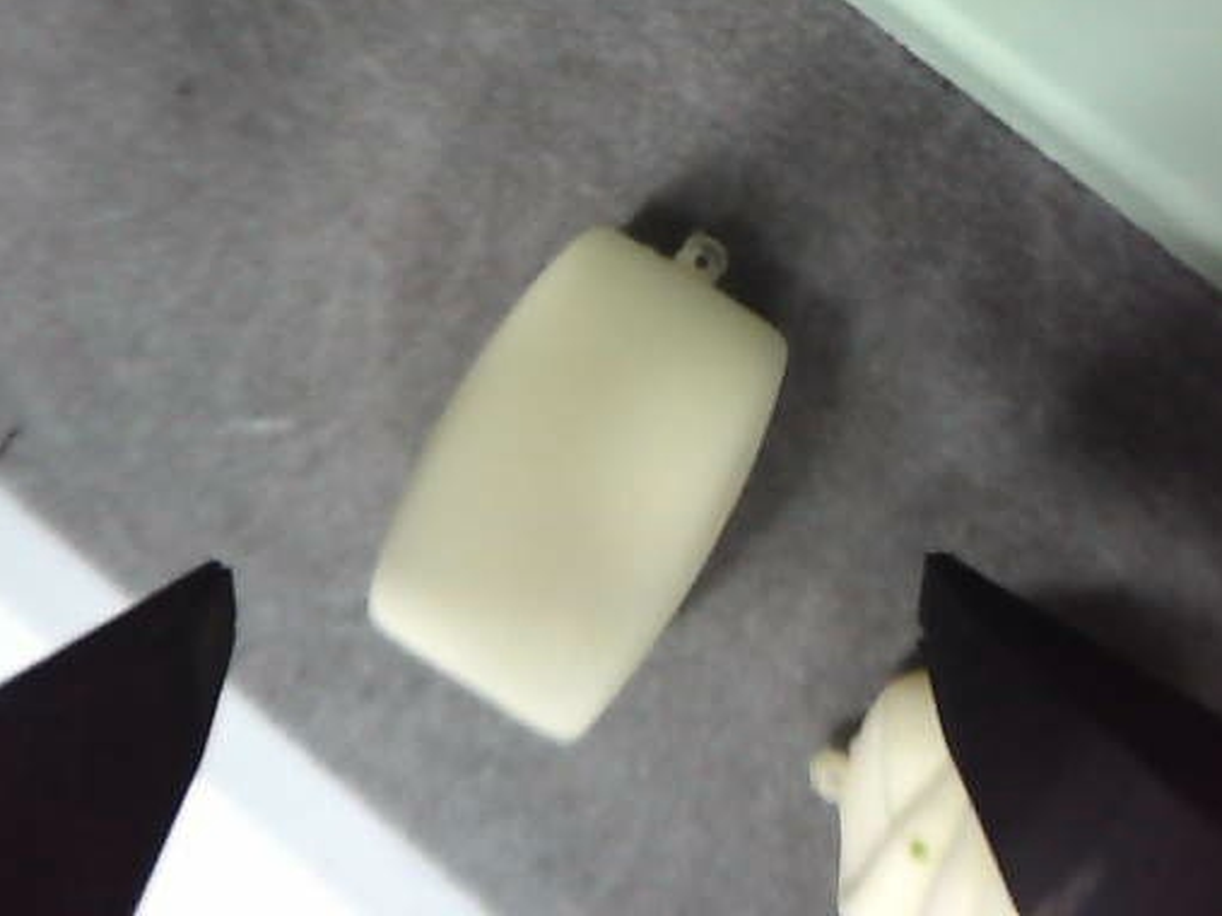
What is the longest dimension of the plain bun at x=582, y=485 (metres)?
About 0.068 metres
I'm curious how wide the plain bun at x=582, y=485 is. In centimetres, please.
About 3.6 centimetres
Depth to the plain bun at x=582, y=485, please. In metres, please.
About 0.127 metres
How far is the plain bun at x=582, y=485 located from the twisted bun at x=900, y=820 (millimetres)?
About 63 millimetres
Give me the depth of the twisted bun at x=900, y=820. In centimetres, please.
About 14.2 centimetres
